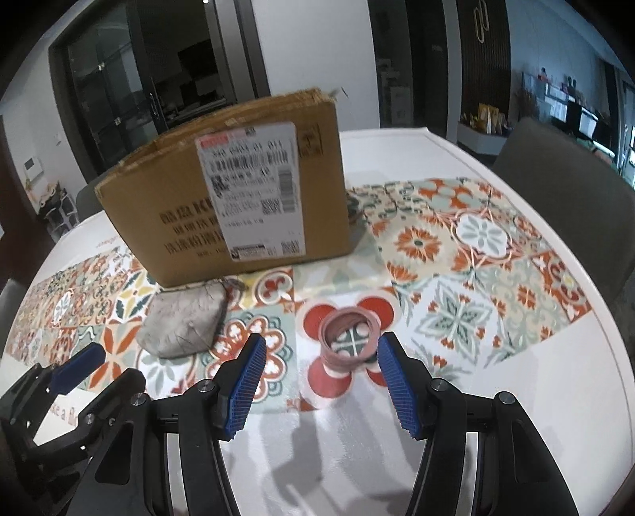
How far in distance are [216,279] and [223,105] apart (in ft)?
10.814

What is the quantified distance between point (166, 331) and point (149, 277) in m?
0.131

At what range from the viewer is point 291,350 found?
0.612 feet

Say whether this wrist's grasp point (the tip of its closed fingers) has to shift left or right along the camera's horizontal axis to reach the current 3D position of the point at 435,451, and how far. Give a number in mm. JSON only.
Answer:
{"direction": "right", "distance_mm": 30}

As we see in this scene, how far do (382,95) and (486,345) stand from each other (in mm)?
3483

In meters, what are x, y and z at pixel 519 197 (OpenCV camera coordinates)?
(0.312, -0.119, 0.277)

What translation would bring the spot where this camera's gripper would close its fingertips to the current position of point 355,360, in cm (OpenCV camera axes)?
(2.3, 2.3, 3.0)

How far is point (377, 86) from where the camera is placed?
103.4 cm

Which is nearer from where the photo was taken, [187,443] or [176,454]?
[187,443]

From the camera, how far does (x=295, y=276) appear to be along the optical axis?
0.781ft

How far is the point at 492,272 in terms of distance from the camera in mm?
206

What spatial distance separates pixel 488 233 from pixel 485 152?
2138 mm

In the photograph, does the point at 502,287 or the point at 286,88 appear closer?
the point at 502,287

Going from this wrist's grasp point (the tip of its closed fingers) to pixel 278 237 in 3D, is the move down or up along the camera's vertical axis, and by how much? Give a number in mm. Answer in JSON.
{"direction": "up", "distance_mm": 69}

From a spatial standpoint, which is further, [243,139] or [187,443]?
[243,139]

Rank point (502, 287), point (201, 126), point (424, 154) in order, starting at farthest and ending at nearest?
point (424, 154), point (201, 126), point (502, 287)

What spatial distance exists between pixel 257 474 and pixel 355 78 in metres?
1.490

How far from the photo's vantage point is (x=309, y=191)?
0.608ft

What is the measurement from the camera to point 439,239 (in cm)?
24.8

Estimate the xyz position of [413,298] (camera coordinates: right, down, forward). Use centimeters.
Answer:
(8.0, 2.2, 20.2)

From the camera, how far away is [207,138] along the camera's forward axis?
140 millimetres

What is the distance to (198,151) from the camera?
145 millimetres

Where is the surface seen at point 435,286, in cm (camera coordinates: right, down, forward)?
(10.5, 1.2, 20.7)

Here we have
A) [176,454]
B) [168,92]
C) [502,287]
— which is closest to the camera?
[176,454]

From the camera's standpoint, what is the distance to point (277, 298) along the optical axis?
0.732 ft

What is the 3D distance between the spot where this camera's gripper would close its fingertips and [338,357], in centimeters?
3.8

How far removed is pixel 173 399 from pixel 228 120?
0.980 ft
